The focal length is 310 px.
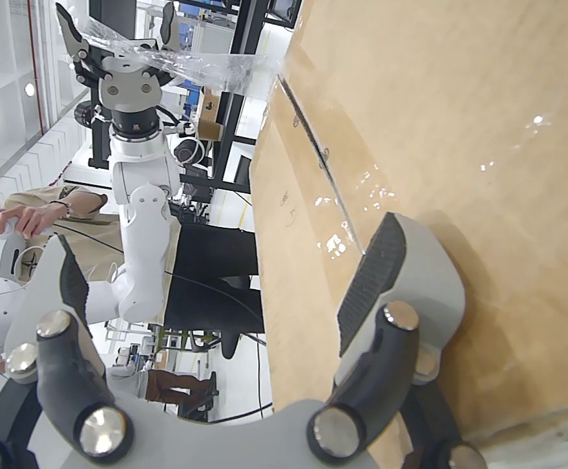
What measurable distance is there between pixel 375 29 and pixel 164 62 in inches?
10.10

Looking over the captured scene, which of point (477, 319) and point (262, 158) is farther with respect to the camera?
point (262, 158)

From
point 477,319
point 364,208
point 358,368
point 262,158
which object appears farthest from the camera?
point 262,158

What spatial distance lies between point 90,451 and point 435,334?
79 mm

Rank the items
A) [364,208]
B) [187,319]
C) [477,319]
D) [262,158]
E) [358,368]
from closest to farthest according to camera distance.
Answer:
[358,368], [477,319], [364,208], [262,158], [187,319]

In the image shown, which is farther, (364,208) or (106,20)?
(106,20)

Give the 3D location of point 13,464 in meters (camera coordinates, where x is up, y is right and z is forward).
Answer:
(-0.050, -0.057, 0.060)

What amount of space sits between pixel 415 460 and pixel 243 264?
86.7 cm

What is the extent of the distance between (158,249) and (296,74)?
35.1 cm

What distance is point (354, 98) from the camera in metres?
0.159

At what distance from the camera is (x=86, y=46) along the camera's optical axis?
289mm

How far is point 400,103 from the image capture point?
13.0 cm

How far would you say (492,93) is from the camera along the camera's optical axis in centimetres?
10.8

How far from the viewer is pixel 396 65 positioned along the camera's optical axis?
13.2cm

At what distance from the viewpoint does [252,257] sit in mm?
938

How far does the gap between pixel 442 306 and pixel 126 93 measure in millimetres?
375

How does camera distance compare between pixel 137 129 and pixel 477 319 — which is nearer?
pixel 477 319

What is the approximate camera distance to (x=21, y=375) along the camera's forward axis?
6.7 cm

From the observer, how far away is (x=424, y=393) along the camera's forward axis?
0.087 m

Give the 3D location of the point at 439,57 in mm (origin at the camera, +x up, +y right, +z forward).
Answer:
(68, 61, 122)

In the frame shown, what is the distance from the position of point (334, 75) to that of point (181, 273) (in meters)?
0.785

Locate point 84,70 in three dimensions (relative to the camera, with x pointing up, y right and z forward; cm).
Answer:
(18.1, -22.3, 30.3)

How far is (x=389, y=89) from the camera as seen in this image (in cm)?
13.6
